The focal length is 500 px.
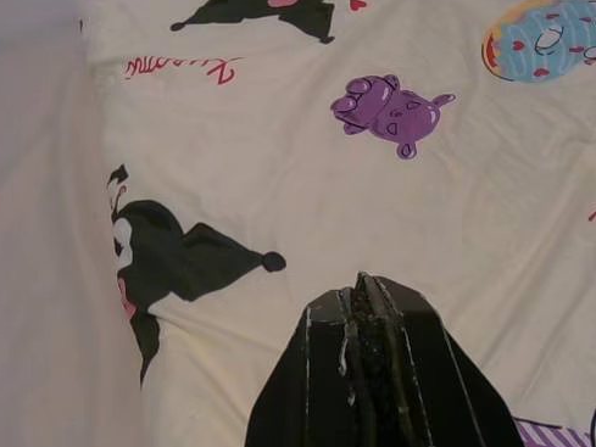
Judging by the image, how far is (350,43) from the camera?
1.630ft

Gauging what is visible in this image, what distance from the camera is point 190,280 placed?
1.170 ft

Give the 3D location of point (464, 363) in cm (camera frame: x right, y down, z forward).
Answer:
(2.4, 2.0, 7.1)

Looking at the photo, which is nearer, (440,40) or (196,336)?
(196,336)

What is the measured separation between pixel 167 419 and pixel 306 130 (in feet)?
0.822

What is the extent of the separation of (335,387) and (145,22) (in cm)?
60.6

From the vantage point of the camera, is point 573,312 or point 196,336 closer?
point 573,312

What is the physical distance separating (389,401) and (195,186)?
36.0 centimetres

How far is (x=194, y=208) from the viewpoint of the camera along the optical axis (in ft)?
1.297

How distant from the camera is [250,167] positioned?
1.356 feet

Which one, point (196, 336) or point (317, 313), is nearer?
point (317, 313)

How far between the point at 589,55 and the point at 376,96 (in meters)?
0.186

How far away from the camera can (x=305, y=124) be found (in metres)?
0.435

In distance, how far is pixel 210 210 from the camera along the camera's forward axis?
0.392m

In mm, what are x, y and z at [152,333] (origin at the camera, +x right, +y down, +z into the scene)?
(-100, 77, 347)

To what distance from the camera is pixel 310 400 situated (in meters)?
0.067

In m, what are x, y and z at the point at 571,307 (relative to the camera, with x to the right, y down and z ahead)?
(0.166, 0.051, 0.296)

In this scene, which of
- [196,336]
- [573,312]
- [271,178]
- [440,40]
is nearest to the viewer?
[573,312]

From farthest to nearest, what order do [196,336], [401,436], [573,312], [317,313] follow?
[196,336] → [573,312] → [317,313] → [401,436]

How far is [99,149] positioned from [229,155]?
0.636 feet

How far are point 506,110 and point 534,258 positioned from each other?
14.9cm

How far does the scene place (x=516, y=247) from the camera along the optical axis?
0.329 metres

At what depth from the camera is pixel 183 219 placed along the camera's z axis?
0.390 m
